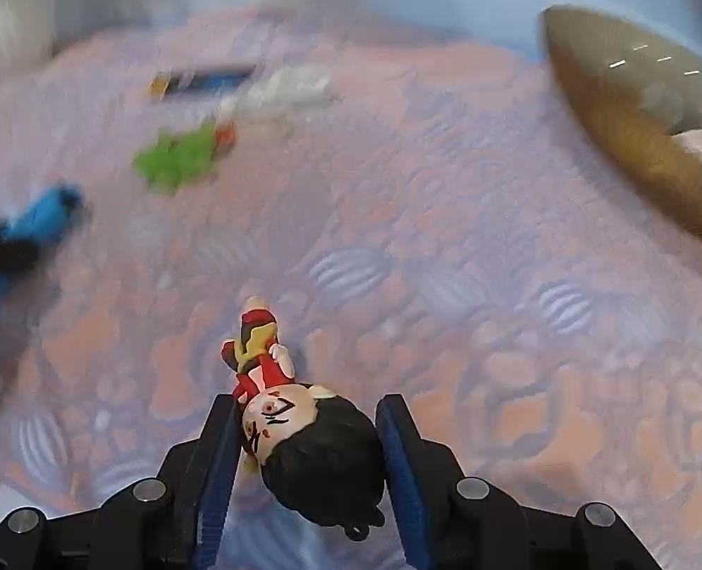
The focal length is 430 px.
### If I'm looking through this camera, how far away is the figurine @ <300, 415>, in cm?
10.4 cm.

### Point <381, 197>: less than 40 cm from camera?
Yes.

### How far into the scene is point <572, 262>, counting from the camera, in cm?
19.4 cm.

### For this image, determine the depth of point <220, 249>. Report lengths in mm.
191 mm.

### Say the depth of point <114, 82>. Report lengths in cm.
30.0 cm.

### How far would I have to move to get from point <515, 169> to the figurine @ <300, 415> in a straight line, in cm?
19.8 cm.

